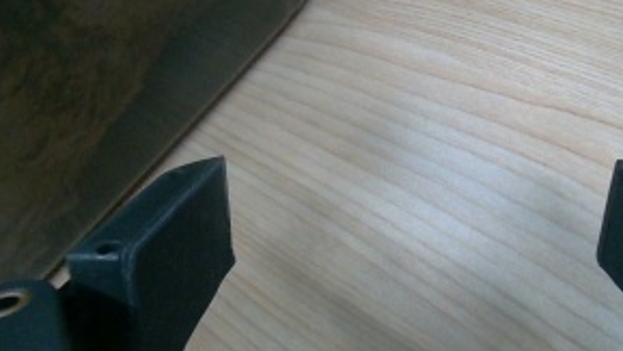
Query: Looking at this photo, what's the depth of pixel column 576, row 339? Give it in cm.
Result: 11.1
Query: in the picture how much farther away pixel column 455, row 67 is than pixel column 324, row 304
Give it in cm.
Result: 3.0
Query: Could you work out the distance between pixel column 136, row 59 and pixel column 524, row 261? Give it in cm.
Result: 12.8
